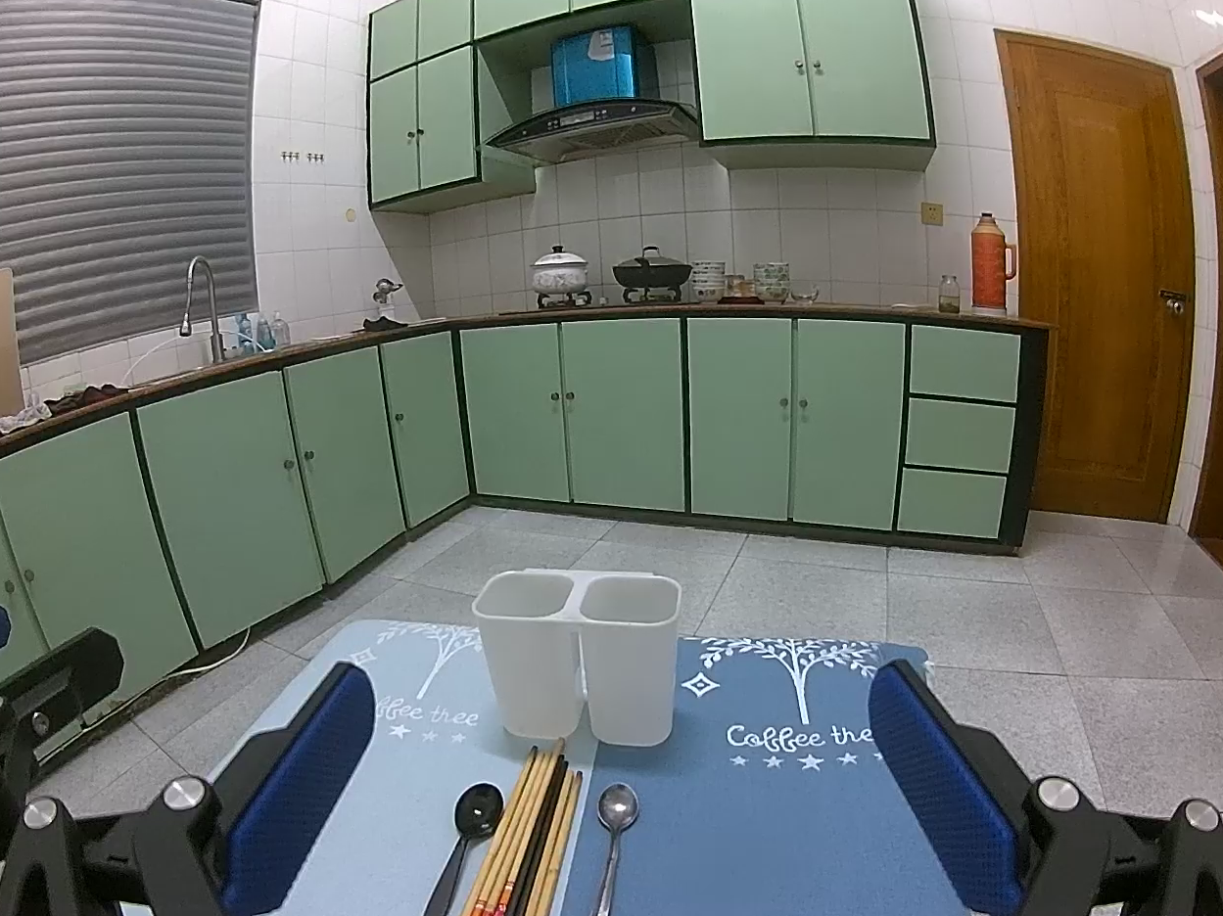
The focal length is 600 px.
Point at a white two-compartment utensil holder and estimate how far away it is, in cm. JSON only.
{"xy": [558, 632], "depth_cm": 42.0}
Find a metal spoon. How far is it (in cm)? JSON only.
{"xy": [618, 804], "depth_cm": 38.7}
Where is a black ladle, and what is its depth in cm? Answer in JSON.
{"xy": [476, 813], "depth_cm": 37.1}
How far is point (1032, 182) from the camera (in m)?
1.70
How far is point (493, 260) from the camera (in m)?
2.69
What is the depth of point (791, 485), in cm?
197.4
